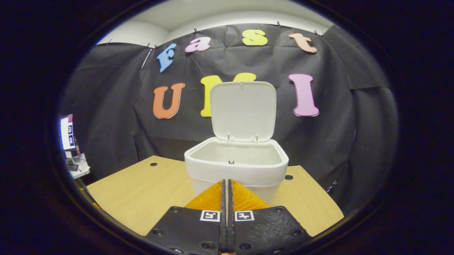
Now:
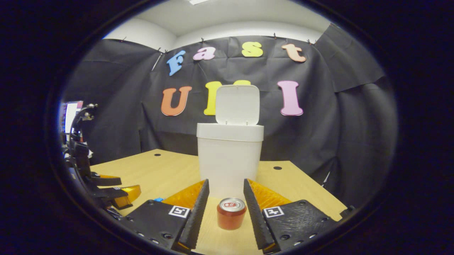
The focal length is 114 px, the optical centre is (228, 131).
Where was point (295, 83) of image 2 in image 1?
[310, 77]
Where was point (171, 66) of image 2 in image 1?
[161, 61]
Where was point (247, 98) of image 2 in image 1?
[257, 101]
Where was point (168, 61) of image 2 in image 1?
[158, 57]
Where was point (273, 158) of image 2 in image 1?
hidden
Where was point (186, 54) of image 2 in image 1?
[177, 47]
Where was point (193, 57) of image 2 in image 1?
[185, 49]
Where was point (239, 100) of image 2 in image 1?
[246, 104]
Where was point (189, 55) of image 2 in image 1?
[180, 47]
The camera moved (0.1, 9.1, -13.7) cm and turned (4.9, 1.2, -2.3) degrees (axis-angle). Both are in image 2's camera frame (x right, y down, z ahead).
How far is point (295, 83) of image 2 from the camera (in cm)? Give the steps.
In image 1: (310, 77)
Lens distortion: too large to triangulate
Depth by eye ≈ 65.4 cm
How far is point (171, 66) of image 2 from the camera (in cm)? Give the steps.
In image 1: (161, 61)
Lens distortion: too large to triangulate
Depth by eye ≈ 91.5 cm
